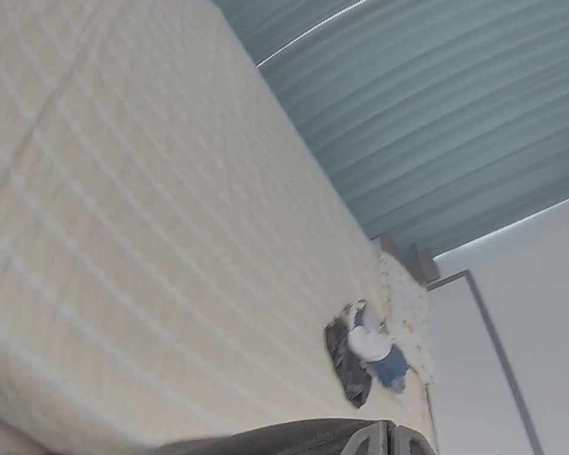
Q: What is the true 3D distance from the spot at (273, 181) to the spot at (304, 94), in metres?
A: 0.940
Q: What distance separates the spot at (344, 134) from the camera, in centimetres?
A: 183.2
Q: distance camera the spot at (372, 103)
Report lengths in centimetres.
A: 170.6
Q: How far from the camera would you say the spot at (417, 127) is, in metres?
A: 1.701
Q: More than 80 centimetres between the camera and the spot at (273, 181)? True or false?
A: true
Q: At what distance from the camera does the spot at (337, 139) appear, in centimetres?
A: 185.6
